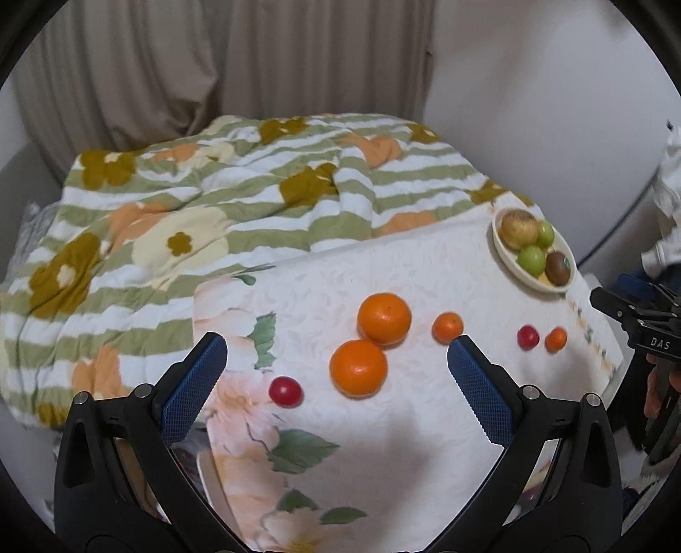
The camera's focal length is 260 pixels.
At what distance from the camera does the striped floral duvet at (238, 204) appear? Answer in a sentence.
The distance from the camera to the striped floral duvet at (238, 204) is 26.0 inches.
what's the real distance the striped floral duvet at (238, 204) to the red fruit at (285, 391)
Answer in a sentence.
The distance of the striped floral duvet at (238, 204) from the red fruit at (285, 391) is about 22.0 inches.
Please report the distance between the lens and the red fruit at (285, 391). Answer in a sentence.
The scene depth at the red fruit at (285, 391) is 8.9 inches.
